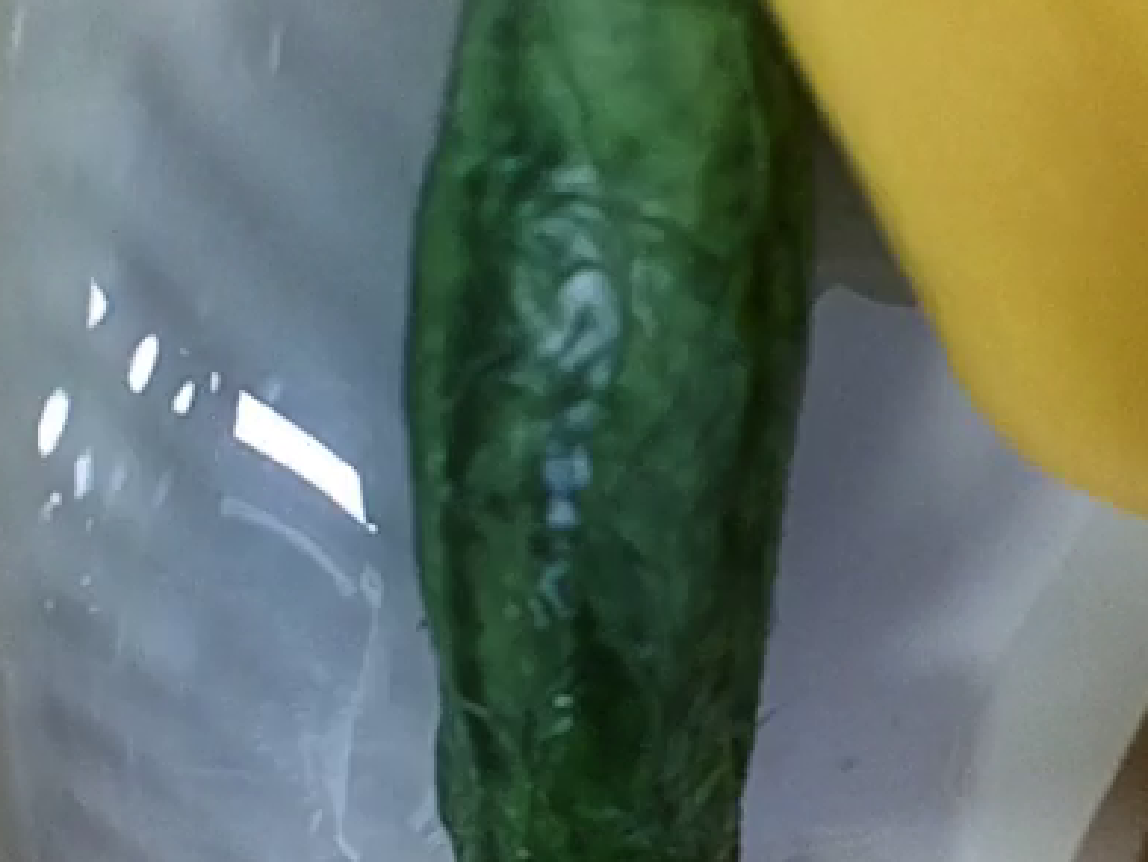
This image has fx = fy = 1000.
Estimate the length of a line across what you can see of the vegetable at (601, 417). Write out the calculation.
True size ≈ 2.5 cm
Edges: (409, 409), (793, 425)
Size in the image = √((793 − 409)² + (425 − 409)²) = 384 px
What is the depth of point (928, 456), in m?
0.093
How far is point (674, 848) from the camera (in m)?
0.068
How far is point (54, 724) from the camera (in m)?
0.097
